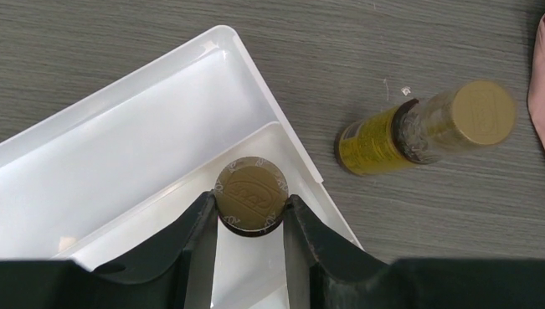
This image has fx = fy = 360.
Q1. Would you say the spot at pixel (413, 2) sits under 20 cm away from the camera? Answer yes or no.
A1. No.

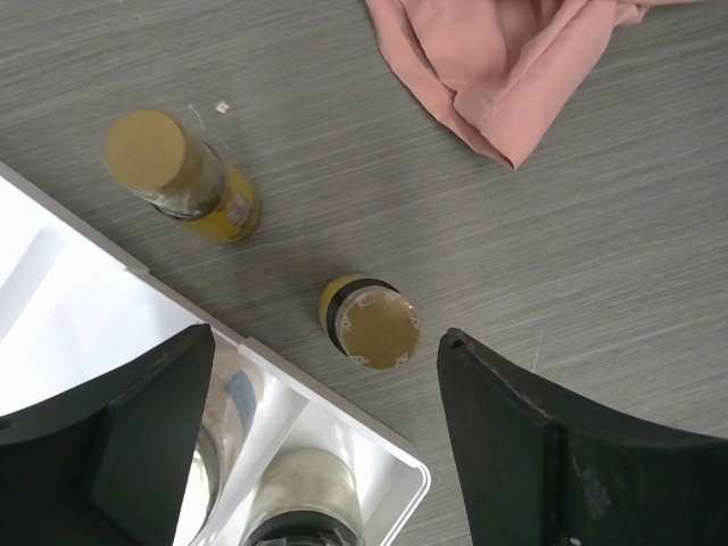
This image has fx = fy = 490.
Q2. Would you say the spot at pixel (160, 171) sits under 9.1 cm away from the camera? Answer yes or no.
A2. No.

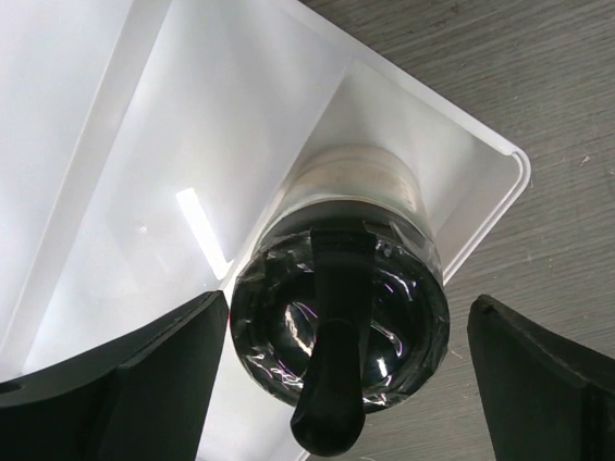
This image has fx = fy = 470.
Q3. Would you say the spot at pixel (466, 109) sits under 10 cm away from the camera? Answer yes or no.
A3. No.

